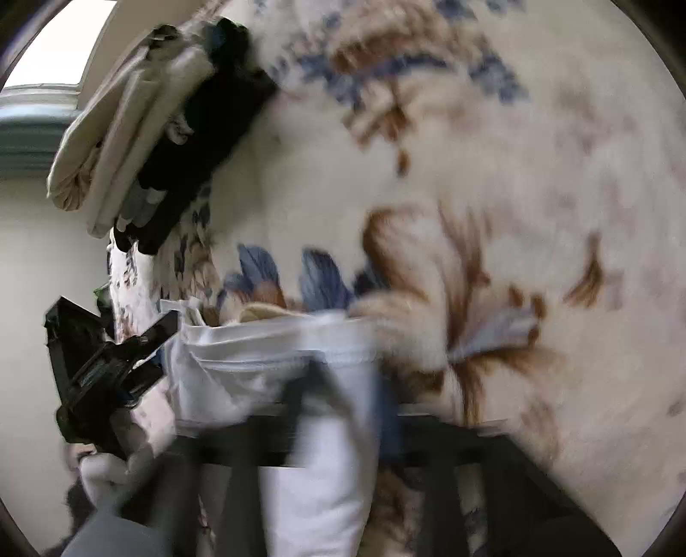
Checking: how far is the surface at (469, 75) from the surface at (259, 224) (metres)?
Around 0.190 metres.
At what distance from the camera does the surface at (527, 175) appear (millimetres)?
That's 96 millimetres.
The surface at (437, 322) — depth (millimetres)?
Roughly 126 millimetres.
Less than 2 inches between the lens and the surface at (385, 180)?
no
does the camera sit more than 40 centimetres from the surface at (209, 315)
no
